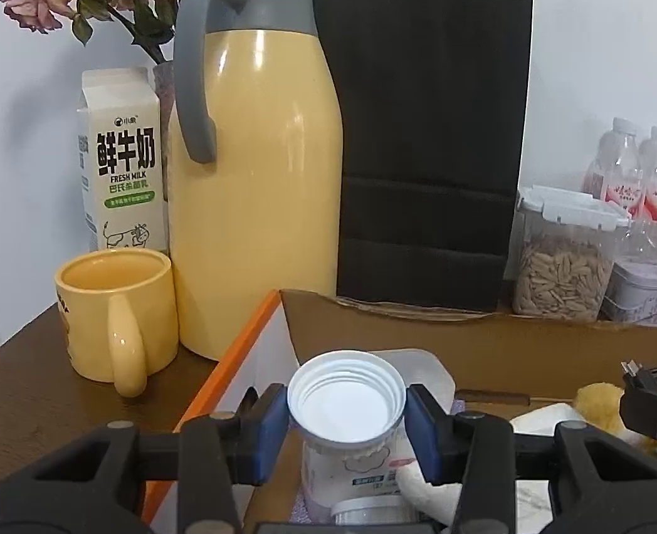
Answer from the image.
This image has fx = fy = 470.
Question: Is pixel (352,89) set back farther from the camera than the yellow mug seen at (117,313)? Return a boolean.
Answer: True

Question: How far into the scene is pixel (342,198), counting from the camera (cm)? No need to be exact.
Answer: Approximately 46 centimetres

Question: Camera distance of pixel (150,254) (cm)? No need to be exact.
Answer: Approximately 37 centimetres

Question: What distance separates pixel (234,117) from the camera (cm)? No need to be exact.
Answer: Approximately 30 centimetres

